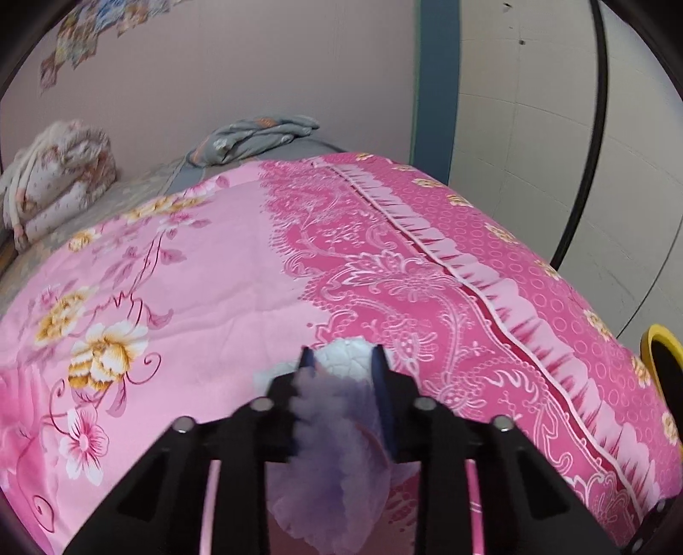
### How far does the pink bedspread seen at x=213, y=273 lie from the point of view of this shot? [inches] Answer in a sentence.
The pink bedspread seen at x=213, y=273 sits about 8.9 in away.

### Any idea how far the tissue wad seen at x=337, y=460 is from the surface at x=322, y=196? [inches] Tell me briefly.
Close to 13.0 in.

### Not the pixel distance, the real one: how far is the pink bedspread seen at x=213, y=273 from the surface at x=405, y=213? [inches] Answer in a sentence.
They're about 9.2 in apart.

